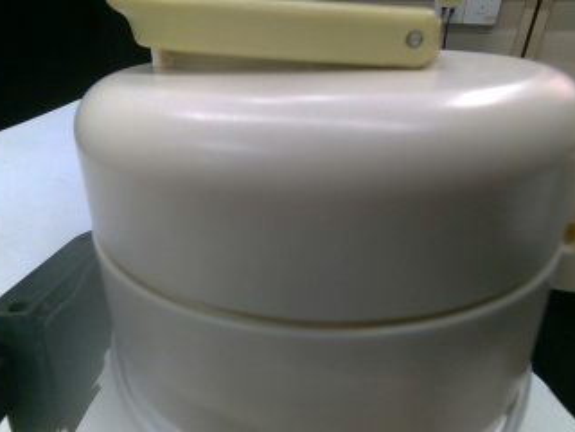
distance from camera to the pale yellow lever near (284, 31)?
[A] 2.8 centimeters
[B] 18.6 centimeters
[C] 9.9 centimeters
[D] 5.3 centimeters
D

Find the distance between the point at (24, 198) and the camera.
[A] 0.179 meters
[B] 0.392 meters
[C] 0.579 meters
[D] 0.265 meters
D

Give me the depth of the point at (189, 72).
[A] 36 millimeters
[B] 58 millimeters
B

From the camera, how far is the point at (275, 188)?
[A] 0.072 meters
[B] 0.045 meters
B

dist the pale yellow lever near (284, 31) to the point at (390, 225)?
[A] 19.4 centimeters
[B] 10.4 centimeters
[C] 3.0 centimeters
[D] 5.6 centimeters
C

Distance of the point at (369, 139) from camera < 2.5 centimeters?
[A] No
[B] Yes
A

